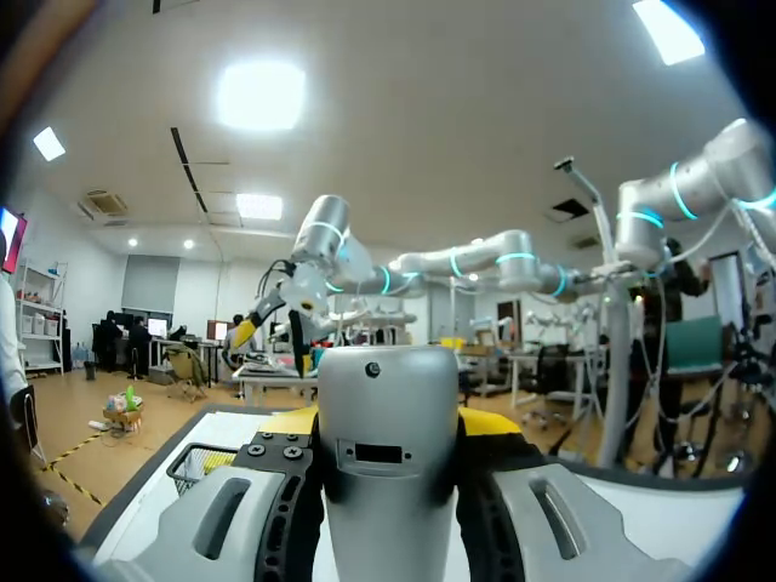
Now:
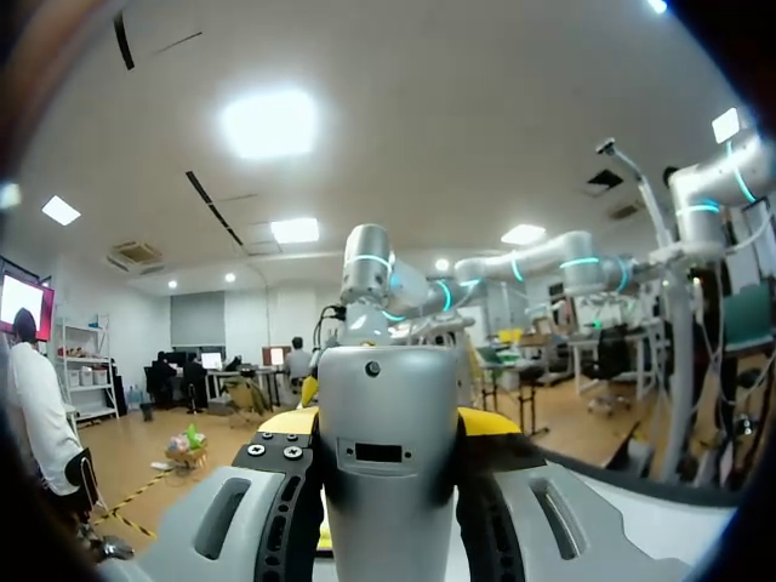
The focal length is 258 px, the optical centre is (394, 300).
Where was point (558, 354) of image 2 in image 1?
[498, 369]
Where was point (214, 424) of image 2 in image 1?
[152, 392]
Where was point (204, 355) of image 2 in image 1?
[151, 321]
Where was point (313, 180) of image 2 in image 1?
[287, 158]
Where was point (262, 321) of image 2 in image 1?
[211, 294]
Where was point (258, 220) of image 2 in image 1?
[227, 189]
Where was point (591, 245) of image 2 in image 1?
[530, 243]
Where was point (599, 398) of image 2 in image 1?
[534, 412]
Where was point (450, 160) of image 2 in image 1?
[421, 163]
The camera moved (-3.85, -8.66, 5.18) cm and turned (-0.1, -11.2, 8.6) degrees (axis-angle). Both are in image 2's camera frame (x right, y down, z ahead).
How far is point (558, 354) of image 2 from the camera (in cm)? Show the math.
In image 1: (498, 369)
Lens distortion: too large to triangulate
Estimated depth ≈ 389.9 cm
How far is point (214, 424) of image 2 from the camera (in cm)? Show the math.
In image 1: (152, 392)
Lens distortion: too large to triangulate
Estimated depth ≈ 279.9 cm
